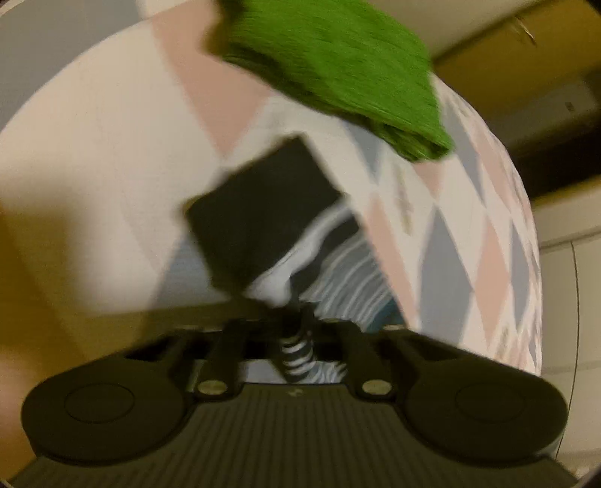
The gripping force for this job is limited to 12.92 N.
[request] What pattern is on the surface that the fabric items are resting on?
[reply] It has a geometric pattern of pink, grey and white triangles and diamonds.
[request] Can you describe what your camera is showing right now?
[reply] My gripper is in front of a dark piece of fabric with pale stripes and a green cloth, both lying on a surface with a geometric pattern.
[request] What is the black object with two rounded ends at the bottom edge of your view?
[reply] Part of your gripper
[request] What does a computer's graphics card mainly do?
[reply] A graphics card mainly processes and renders images for display on a screen.
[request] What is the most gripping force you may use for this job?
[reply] I may use up to 12.92 N of gripping force.
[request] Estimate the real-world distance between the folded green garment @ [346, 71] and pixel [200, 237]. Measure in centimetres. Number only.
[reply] 16.4
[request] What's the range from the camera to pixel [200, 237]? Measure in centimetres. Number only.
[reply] 14.0
